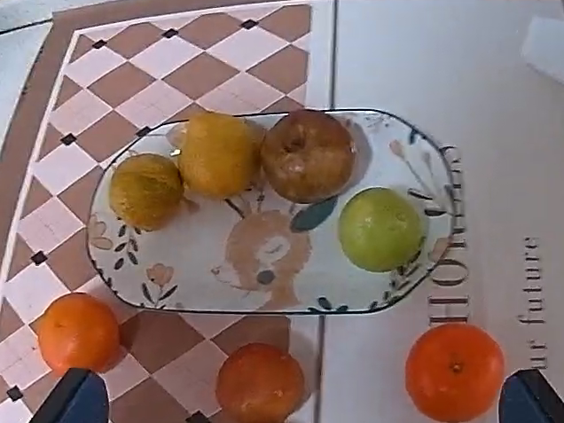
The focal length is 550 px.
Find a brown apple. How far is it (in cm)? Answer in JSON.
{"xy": [307, 153], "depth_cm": 35.8}
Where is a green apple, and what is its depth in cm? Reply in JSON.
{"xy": [381, 229], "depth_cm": 33.1}
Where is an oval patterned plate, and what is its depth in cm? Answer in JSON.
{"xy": [253, 249], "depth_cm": 39.9}
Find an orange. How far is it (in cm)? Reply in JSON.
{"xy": [455, 361], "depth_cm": 30.6}
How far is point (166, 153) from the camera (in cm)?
43.7
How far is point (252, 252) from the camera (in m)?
0.40
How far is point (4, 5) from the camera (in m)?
0.54
